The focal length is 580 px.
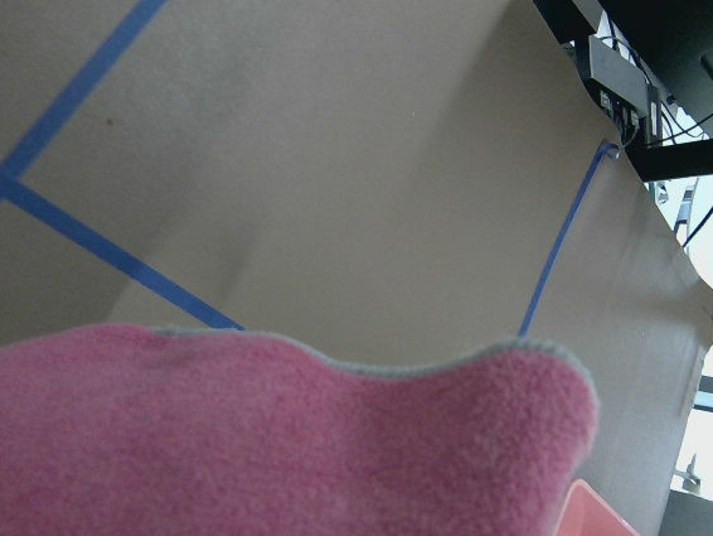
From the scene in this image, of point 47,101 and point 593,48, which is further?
point 593,48

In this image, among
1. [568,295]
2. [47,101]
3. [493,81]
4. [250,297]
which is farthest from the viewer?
[568,295]

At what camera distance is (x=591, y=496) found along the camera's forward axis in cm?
42.7

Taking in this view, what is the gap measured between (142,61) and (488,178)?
0.292m

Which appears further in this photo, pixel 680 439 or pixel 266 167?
pixel 680 439

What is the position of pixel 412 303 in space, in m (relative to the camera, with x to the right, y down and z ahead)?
(0.043, 0.027, 0.442)

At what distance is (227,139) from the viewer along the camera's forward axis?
1.128 feet

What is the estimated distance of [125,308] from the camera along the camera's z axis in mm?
309

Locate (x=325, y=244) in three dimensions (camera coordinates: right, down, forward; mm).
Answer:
(-21, -16, 390)

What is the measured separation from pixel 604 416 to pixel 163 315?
1.647 ft

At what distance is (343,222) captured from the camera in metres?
0.399

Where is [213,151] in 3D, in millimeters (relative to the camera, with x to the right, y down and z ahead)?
(-83, -67, 339)

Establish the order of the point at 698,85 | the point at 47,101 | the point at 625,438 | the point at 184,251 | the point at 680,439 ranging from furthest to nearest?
1. the point at 680,439
2. the point at 625,438
3. the point at 698,85
4. the point at 184,251
5. the point at 47,101

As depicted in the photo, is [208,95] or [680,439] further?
[680,439]

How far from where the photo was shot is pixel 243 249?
352 mm

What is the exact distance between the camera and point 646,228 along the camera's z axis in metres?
0.683

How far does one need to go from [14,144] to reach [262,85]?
142mm

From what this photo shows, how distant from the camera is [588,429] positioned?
0.122 m

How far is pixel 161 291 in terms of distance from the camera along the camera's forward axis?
12.65 inches

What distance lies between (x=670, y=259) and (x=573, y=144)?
258mm

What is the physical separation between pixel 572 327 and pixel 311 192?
1.105 feet

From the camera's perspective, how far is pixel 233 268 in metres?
0.348

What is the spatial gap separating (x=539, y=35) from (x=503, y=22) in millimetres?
54
